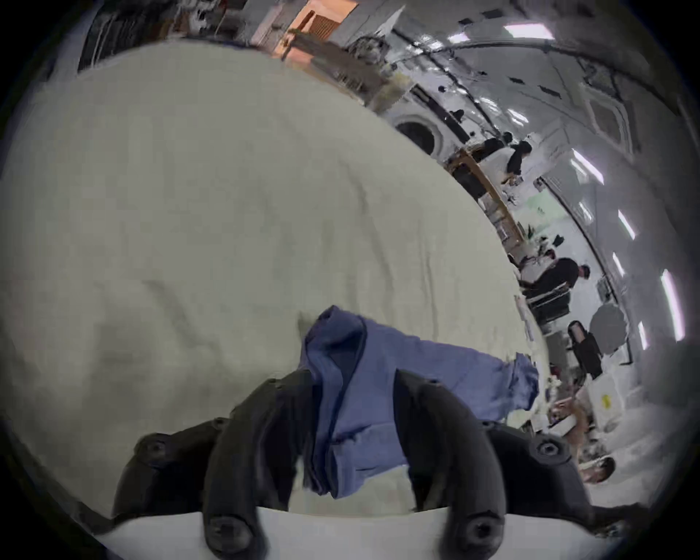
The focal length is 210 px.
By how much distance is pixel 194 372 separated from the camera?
0.323ft

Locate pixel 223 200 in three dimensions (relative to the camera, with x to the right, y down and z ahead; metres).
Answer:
(-0.110, -0.070, 0.150)

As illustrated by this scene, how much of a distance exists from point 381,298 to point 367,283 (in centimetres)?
2.3

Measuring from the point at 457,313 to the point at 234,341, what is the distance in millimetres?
327

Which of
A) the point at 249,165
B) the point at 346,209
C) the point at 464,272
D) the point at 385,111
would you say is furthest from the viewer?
the point at 385,111

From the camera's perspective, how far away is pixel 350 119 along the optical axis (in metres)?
0.449

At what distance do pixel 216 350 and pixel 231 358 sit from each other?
1.1 cm

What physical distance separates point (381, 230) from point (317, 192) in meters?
0.102

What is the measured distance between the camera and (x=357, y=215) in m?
0.255

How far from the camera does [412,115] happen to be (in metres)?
1.073

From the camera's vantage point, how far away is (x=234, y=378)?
113 millimetres

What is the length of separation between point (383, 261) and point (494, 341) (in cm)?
37.3

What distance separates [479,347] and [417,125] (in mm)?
1470

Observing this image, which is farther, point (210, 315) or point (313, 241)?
point (313, 241)

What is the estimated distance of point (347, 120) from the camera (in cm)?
42.5

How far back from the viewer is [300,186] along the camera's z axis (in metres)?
0.214

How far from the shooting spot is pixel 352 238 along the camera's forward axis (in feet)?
0.754

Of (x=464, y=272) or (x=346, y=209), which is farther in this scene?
(x=464, y=272)

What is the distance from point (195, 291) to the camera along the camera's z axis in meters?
0.115

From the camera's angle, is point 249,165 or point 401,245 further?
point 401,245

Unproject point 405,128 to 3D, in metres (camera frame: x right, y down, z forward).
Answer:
(0.390, -1.076, 1.177)

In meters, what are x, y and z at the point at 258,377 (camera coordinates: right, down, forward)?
(-0.063, 0.066, 0.123)

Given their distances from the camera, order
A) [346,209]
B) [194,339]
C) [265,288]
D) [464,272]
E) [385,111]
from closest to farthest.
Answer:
[194,339]
[265,288]
[346,209]
[464,272]
[385,111]
